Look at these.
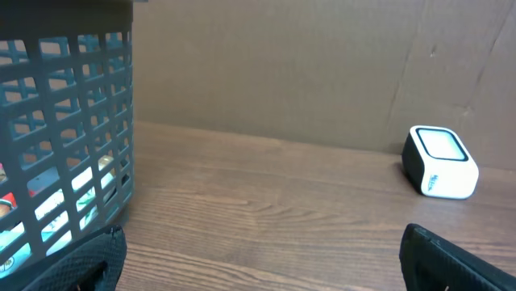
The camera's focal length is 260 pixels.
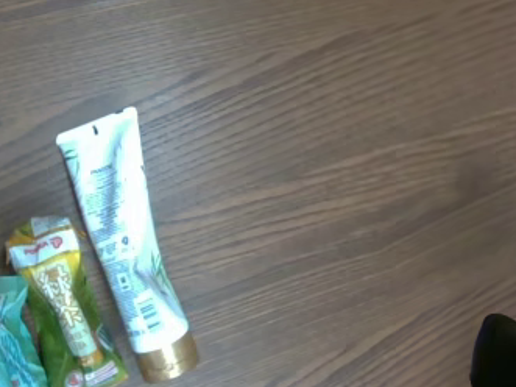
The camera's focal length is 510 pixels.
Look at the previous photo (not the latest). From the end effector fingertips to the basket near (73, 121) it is 19.8 cm.
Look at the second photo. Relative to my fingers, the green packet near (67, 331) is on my left.
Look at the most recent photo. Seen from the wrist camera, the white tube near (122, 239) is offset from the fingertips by 5.8 cm to the left.
